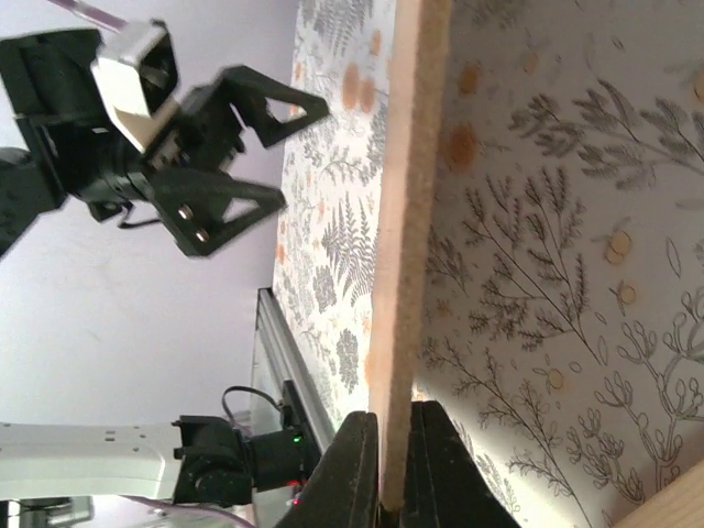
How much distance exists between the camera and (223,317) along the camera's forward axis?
2.624ft

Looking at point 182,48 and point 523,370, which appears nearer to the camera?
point 523,370

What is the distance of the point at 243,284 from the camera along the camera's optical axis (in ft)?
2.566

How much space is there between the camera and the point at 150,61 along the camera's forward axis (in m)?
0.285

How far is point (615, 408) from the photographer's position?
182 millimetres

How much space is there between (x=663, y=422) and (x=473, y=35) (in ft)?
0.697

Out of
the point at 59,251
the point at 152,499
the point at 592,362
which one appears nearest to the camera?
the point at 592,362

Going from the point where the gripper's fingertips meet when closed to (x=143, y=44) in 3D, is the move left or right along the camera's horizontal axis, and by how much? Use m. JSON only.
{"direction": "left", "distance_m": 0.128}

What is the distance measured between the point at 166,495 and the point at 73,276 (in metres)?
0.357

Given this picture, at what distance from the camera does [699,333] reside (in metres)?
0.152

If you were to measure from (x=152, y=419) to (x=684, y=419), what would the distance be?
0.858 m

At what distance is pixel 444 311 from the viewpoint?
0.962 feet

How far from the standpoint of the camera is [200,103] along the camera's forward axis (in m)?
0.335

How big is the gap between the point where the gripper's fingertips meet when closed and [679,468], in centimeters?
13.1

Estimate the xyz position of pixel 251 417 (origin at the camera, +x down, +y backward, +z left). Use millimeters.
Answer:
(283, -878, 185)

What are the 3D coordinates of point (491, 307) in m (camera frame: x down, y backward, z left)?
(0.023, -0.252, -0.076)

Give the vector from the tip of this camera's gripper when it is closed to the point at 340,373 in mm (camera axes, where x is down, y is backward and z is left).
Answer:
(74, -376, 18)

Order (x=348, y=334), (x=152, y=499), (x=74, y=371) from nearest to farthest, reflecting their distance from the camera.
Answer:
(x=348, y=334), (x=152, y=499), (x=74, y=371)

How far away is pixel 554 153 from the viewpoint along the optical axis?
207 millimetres

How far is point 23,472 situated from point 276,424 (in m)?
0.320

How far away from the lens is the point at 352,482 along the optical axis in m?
0.060

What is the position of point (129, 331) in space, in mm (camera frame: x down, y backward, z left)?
(105, -749, 346)

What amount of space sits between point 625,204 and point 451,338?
0.454 feet

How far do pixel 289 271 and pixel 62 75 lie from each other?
1.143 feet

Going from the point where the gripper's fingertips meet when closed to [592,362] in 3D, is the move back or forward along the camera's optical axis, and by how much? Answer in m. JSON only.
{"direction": "forward", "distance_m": 0.097}

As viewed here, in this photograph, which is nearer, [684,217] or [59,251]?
[684,217]

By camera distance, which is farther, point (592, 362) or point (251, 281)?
point (251, 281)
